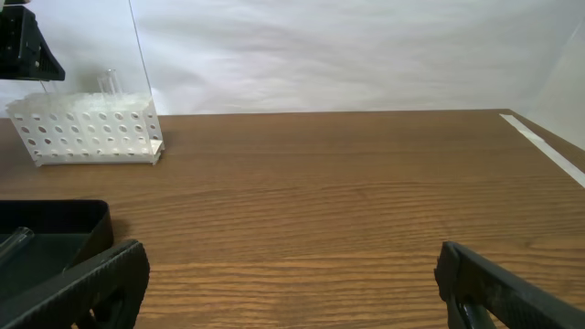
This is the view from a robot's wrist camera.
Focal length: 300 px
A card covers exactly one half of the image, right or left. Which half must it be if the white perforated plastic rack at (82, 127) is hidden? left
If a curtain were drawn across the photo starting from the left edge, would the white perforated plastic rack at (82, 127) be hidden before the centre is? yes
